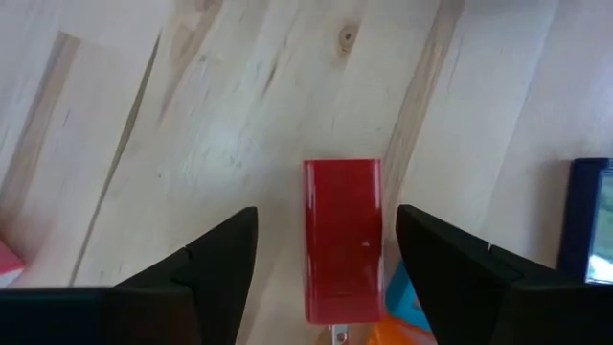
depth of the surface at (92, 175) (millimetres): 153
depth of the red block at (344, 241) (millimetres): 105
depth of the surface at (137, 264) (millimetres): 155
depth of the surface at (298, 83) (millimetres): 154
depth of the surface at (238, 175) (millimetres): 154
